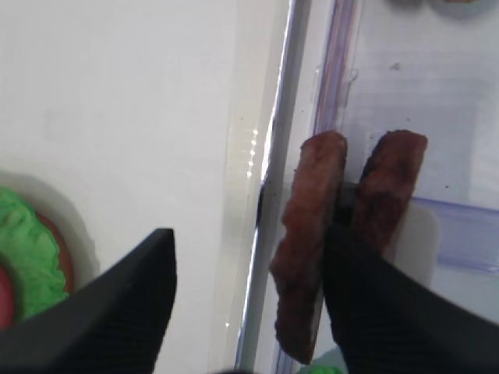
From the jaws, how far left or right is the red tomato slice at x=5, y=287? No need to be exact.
left 0.13 m
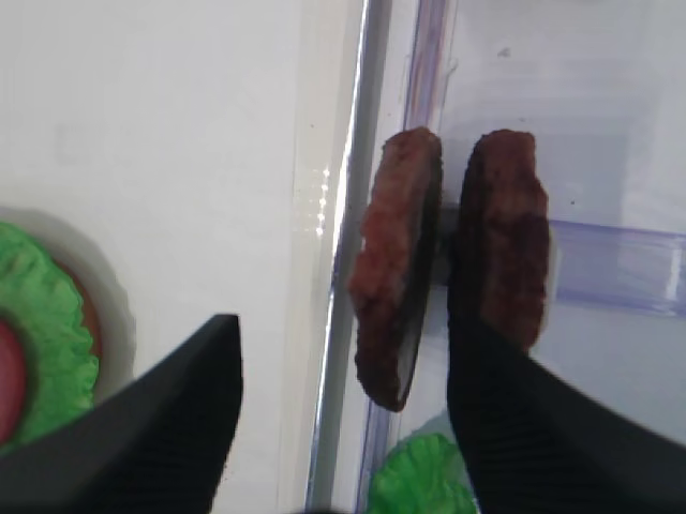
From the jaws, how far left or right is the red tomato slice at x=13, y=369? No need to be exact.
left 0.14 m
